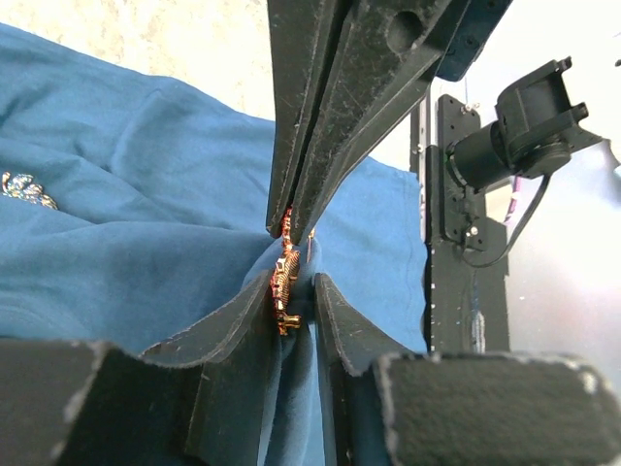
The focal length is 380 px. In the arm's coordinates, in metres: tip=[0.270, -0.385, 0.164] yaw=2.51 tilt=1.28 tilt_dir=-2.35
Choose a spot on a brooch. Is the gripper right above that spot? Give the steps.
Brooch: pixel (17, 186)
Where the gripper would land: (294, 280)
Offset right in the picture ≈ -0.126 m
Offset up in the picture ≈ 0.067 m
Picture right, in the arm's axes = (cos(yaw), sin(yaw)) = (cos(2.51), sin(2.51)) = (-0.807, 0.590)
Picture up, in the arm's axes = (-sin(yaw), cos(yaw)) = (-0.590, -0.807)
Move = offset right · picture right + offset up · picture up = -0.126 · (-0.807, 0.590) + 0.067 · (-0.590, -0.807) = (0.062, -0.128) m
Goal = tip + move = (0.270, -0.385) + (0.062, -0.128) = (0.332, -0.513) m
Distance to move = √(0.062² + (-0.128)²) = 0.142 m
Lined up (within 0.02 m)? 0.142 ≥ 0.02, so no
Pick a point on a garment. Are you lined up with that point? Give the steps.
Garment: pixel (153, 170)
Where the gripper would land: (294, 280)
Offset right in the picture ≈ -0.054 m
Offset up in the picture ≈ 0.106 m
Picture right, in the arm's axes = (cos(yaw), sin(yaw)) = (cos(2.51), sin(2.51)) = (-0.807, 0.590)
Picture up, in the arm's axes = (-sin(yaw), cos(yaw)) = (-0.590, -0.807)
Move = offset right · picture right + offset up · picture up = -0.054 · (-0.807, 0.590) + 0.106 · (-0.590, -0.807) = (-0.019, -0.117) m
Goal = tip + move = (0.270, -0.385) + (-0.019, -0.117) = (0.251, -0.502) m
Distance to move = √((-0.019)² + (-0.117)²) = 0.119 m
Lined up (within 0.02 m)? 0.119 ≥ 0.02, so no
